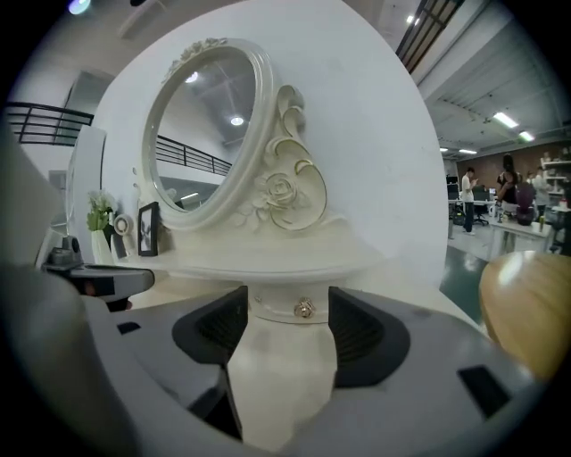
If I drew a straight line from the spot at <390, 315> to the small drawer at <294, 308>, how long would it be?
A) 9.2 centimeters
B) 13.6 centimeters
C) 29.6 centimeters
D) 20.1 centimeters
B) 13.6 centimeters
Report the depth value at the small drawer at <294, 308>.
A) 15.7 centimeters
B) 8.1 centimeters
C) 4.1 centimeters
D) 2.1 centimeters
A) 15.7 centimeters
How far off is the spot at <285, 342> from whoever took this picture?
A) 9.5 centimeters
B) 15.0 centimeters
B) 15.0 centimeters
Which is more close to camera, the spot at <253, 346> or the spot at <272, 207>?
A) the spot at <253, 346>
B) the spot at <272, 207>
A) the spot at <253, 346>
